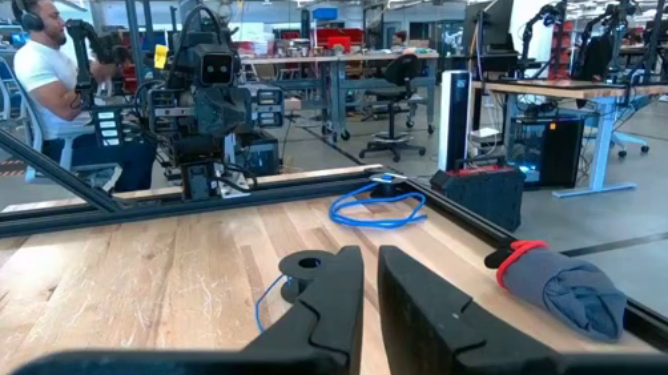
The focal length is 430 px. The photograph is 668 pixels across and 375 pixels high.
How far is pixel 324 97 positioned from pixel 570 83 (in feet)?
9.226

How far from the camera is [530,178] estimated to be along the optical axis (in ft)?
11.136

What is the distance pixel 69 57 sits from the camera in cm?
220.7

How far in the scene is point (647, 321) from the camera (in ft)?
1.211

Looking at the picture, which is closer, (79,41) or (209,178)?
(209,178)

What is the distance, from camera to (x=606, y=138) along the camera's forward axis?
312.1cm

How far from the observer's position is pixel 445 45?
5.218 metres

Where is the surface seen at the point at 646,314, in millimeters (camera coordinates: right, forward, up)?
(275, 373, -112)

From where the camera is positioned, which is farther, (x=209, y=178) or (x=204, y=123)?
(x=209, y=178)

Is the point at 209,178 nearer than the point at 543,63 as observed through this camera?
Yes

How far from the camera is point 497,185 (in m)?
2.457

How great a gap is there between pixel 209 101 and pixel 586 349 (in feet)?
1.580

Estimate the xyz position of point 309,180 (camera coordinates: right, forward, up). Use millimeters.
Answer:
(-48, 833, 14)

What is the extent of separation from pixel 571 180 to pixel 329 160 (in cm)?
219.6

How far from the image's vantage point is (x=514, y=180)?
2497 mm

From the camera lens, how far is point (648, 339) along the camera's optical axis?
0.361 metres

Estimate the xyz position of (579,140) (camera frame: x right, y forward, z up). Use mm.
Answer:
(1867, 3252, 358)

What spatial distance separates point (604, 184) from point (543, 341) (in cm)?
357.0

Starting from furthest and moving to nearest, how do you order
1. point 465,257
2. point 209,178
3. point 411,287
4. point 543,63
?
point 543,63 → point 209,178 → point 465,257 → point 411,287

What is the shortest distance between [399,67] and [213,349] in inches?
166.22

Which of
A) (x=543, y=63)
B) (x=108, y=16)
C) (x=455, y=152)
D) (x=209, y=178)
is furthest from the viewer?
(x=108, y=16)

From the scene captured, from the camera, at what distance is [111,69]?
7.059ft

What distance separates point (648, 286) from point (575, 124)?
1588 millimetres
